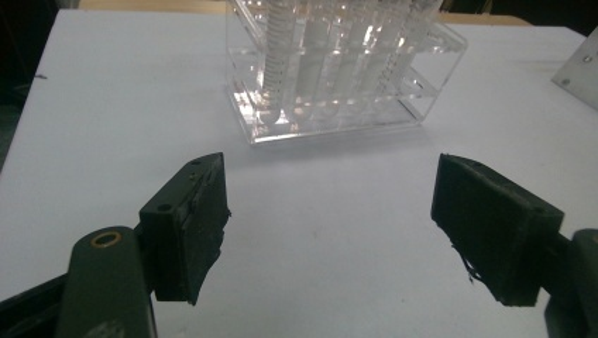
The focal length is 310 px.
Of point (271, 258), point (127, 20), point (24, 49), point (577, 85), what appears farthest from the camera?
point (24, 49)

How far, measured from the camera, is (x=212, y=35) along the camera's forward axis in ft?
1.031

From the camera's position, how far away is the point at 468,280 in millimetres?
167

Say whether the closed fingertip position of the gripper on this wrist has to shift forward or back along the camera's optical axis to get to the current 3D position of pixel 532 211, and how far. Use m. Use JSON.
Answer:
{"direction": "back", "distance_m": 0.045}

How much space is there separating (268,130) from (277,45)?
0.064 meters

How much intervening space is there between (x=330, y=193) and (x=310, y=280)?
0.060 metres

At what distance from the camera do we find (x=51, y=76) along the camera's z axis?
22.6 centimetres

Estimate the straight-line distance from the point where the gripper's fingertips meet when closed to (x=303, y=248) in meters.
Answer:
0.066

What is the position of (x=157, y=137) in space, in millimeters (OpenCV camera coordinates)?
(-93, -21, 201)

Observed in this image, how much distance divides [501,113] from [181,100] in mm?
303

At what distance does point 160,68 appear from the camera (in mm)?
259

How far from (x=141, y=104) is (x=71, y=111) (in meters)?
0.043

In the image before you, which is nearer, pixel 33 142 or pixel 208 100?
pixel 33 142

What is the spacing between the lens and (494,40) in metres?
0.460

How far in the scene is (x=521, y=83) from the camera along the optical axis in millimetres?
367

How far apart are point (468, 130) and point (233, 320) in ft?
0.824

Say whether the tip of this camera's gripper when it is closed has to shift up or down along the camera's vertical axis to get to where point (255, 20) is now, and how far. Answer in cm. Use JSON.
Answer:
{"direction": "up", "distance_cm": 9.2}

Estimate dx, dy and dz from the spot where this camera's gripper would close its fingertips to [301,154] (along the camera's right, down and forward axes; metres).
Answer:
(-0.008, -0.012, 0.102)

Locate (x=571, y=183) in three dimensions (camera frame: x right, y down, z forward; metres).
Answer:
(0.221, 0.012, 0.245)

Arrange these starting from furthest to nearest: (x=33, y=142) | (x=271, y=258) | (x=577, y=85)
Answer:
(x=577, y=85) → (x=33, y=142) → (x=271, y=258)

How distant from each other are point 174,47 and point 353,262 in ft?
0.829

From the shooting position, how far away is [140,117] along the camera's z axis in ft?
0.696

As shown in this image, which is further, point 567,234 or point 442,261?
point 567,234

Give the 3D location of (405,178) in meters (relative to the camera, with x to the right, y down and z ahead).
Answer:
(0.075, 0.006, 0.215)

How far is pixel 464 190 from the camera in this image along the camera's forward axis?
0.086 m

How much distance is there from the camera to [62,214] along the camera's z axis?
0.152m

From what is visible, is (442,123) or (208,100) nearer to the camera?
(208,100)
